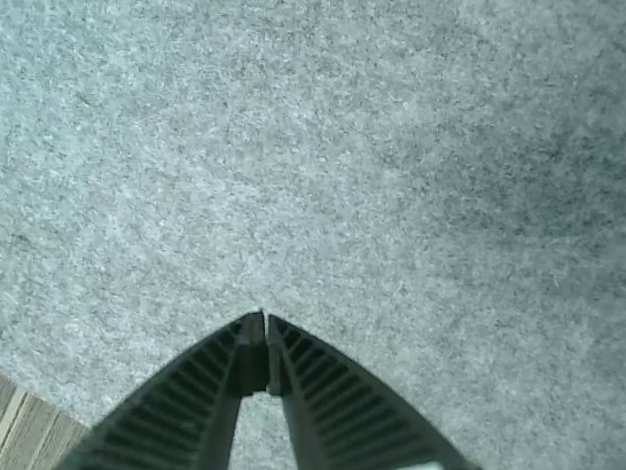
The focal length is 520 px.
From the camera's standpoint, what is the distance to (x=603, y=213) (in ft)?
0.747

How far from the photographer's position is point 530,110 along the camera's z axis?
0.745 ft

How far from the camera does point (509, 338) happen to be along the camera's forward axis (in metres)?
0.239

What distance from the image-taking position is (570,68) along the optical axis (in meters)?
0.223

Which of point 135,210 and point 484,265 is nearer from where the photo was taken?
point 484,265

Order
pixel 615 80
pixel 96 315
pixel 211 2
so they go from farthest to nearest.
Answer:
pixel 96 315
pixel 211 2
pixel 615 80

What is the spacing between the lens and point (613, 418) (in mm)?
235

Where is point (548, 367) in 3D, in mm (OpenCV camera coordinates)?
(106, 60, 238)

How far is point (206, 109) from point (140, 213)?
63 millimetres

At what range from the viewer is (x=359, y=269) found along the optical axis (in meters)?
0.247

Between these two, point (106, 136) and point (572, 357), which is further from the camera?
point (106, 136)

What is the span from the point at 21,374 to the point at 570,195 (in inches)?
11.51

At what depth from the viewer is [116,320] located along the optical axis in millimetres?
270

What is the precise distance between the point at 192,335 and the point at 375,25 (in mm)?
173

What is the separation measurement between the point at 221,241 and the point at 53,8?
0.144 meters

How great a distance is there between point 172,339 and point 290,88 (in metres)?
0.140

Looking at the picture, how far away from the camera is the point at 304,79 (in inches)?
9.47

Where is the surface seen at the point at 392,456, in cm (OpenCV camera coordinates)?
(1.3, 3.6, 8.6)

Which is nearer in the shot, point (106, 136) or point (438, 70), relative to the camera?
point (438, 70)

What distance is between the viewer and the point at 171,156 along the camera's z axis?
25.5 centimetres

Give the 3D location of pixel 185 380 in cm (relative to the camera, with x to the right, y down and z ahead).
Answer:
(-2.6, 2.9, 10.3)

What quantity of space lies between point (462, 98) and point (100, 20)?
178 millimetres

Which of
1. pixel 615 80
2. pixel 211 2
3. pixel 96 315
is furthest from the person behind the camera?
pixel 96 315
